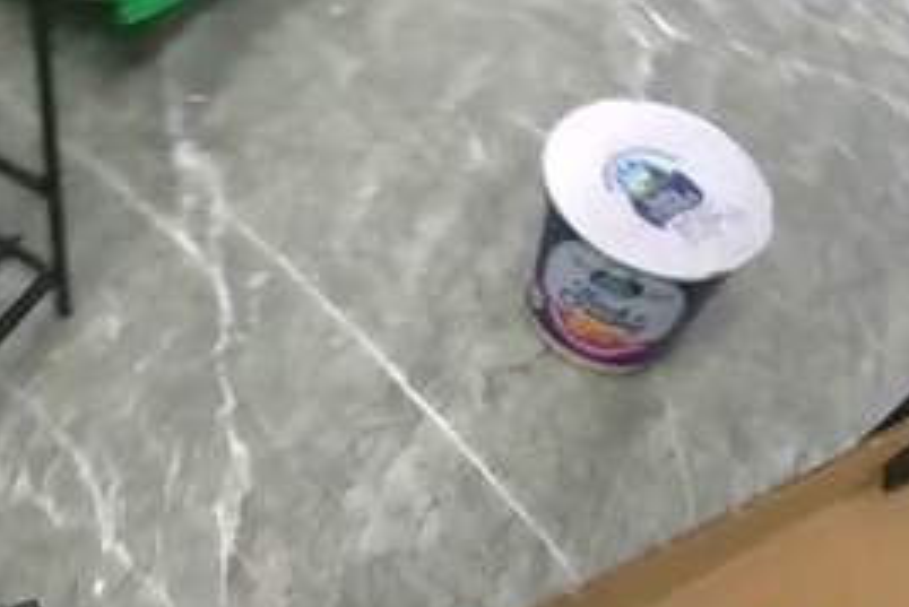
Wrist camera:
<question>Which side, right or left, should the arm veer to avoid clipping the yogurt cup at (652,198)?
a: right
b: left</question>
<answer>b: left</answer>
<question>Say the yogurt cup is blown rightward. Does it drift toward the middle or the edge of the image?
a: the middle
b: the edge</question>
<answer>b: the edge</answer>
